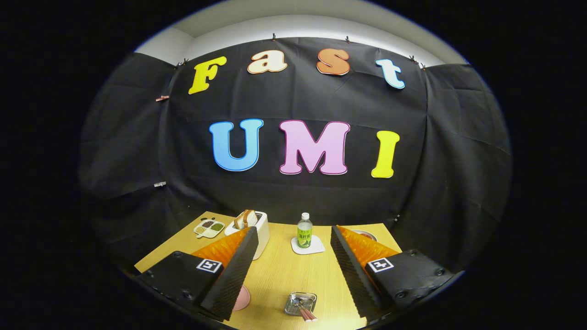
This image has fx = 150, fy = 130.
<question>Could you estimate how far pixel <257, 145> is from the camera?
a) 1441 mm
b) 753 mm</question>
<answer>b</answer>
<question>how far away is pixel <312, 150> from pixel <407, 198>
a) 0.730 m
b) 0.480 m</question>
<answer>a</answer>
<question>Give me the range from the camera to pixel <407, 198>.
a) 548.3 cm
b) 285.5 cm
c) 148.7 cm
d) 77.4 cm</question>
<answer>d</answer>
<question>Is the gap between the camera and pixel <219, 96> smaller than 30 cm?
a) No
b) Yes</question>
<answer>a</answer>
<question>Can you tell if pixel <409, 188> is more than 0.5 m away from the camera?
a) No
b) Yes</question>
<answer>b</answer>
